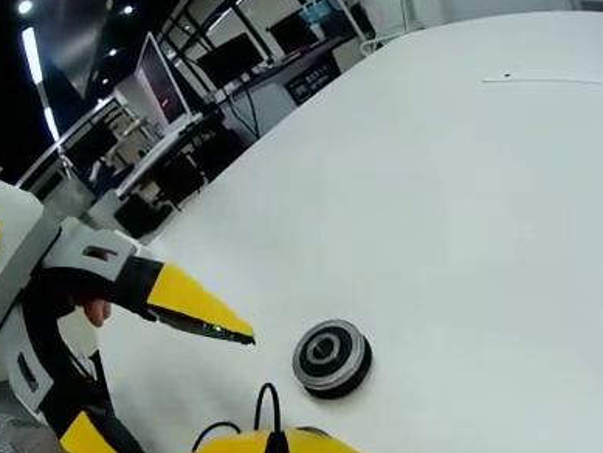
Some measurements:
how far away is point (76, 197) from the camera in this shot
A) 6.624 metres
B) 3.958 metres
B)

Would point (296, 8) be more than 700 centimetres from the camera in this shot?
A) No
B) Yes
A)

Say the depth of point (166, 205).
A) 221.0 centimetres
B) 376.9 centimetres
B)

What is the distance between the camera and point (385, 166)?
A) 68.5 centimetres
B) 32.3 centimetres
B)

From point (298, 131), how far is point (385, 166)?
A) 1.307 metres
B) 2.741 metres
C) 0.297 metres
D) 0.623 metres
C)

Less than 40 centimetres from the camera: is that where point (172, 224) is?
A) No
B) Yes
A)

